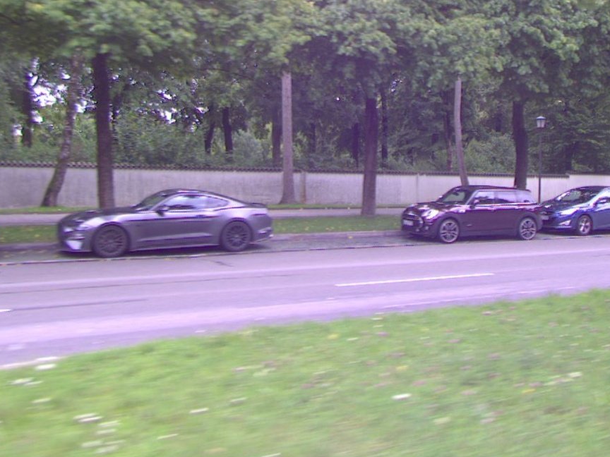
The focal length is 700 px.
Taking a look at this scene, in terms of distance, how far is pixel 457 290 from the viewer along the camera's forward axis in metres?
9.09

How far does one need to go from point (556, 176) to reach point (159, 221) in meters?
31.5

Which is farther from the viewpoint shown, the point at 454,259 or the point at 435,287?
the point at 454,259

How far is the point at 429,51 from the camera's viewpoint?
18.0m

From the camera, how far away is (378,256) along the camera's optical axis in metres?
13.5

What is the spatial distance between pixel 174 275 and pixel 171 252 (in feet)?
12.9

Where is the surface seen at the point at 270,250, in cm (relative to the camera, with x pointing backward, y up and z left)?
(-1539, -43, 73)

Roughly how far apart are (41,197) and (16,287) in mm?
17105

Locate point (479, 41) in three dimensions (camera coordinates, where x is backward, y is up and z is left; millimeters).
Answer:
(-18793, 5032, -4889)

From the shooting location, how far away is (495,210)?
19063 mm

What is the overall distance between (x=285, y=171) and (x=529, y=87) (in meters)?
11.4

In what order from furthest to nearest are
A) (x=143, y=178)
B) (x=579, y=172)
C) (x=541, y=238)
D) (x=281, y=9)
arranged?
(x=579, y=172) > (x=143, y=178) > (x=541, y=238) > (x=281, y=9)

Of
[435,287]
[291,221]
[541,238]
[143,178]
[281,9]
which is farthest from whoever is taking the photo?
[143,178]

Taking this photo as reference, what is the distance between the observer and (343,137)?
2579 inches

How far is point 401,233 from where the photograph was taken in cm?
1915

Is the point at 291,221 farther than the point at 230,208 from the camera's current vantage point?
Yes

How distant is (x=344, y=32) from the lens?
1733 centimetres

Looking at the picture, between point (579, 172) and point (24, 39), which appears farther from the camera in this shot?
point (579, 172)

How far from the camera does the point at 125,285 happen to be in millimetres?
9868

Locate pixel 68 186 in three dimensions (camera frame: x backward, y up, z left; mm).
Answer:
(-28733, 1663, 9333)

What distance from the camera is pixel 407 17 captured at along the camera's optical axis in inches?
695

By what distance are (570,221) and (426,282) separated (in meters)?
12.6

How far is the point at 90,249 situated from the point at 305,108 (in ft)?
66.7
